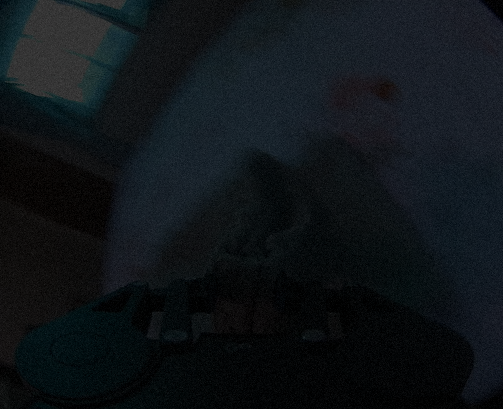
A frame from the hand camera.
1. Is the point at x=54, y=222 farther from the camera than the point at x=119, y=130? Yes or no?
yes
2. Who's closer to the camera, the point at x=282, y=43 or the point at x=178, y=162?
point at x=282, y=43
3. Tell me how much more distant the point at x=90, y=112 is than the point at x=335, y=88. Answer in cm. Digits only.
120.7
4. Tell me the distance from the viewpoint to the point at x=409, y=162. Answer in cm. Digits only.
15.0
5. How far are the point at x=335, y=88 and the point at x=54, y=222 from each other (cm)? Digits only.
289.3
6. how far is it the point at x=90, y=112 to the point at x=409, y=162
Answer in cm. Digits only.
207.4
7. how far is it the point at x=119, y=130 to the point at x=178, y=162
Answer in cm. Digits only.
140.2
